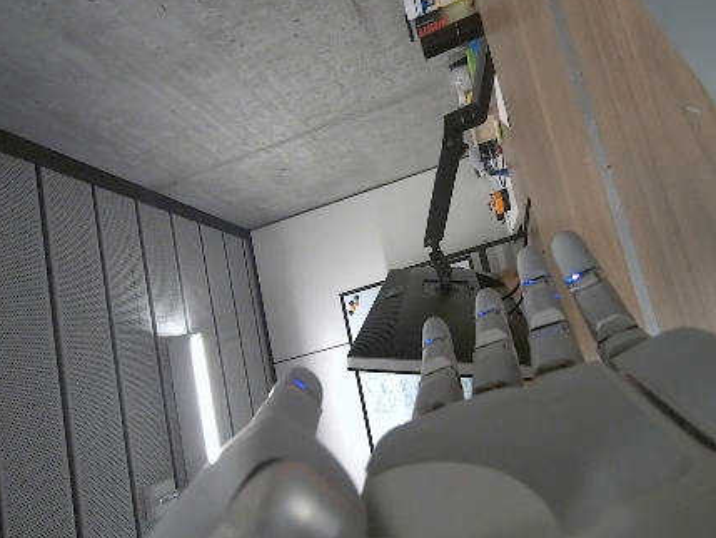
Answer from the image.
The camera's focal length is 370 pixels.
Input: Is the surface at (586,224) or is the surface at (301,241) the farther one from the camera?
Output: The farther one is the surface at (301,241).
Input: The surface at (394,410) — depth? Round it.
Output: Approximately 6ft.
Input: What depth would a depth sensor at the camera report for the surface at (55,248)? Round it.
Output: The camera is 5ft from the surface at (55,248).
